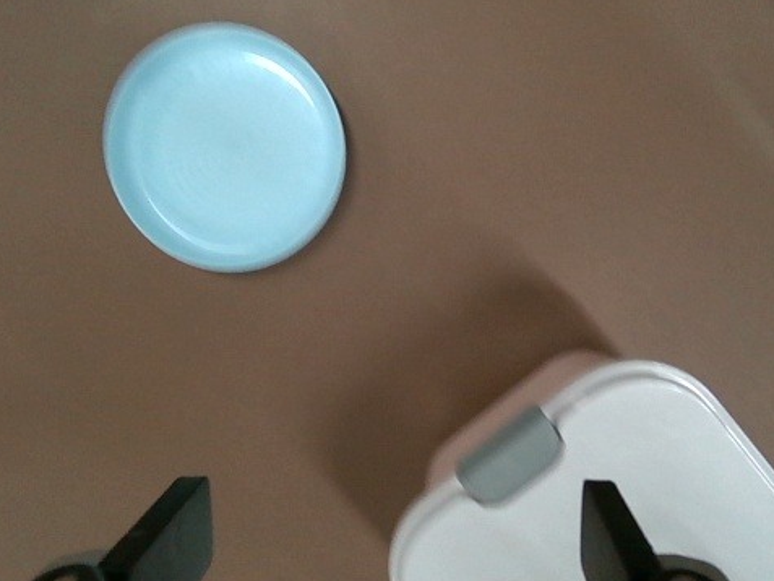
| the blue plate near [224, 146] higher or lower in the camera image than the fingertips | Higher |
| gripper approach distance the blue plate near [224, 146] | 0.346 metres |
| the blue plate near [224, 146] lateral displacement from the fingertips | Left: 0.157 metres |
